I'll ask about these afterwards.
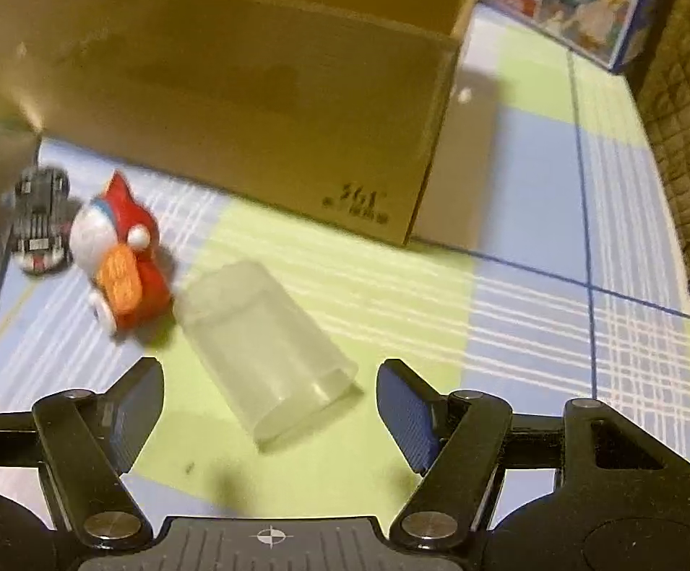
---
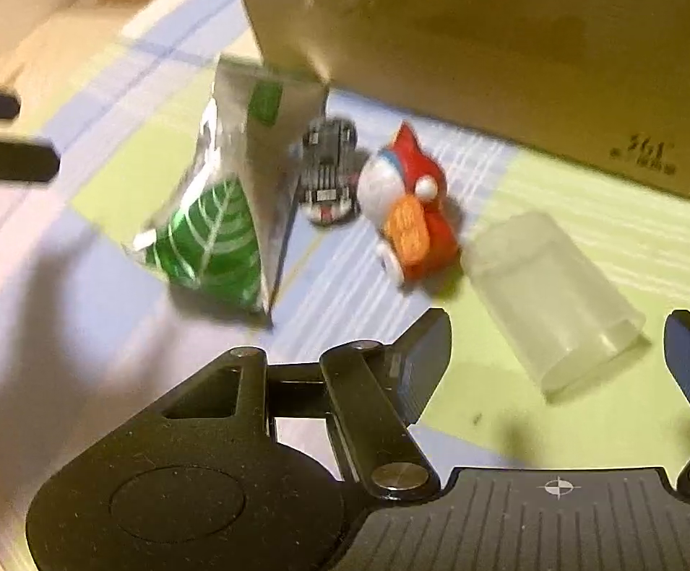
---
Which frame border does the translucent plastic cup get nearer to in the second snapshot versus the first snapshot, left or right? right
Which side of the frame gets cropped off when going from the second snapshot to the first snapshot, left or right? left
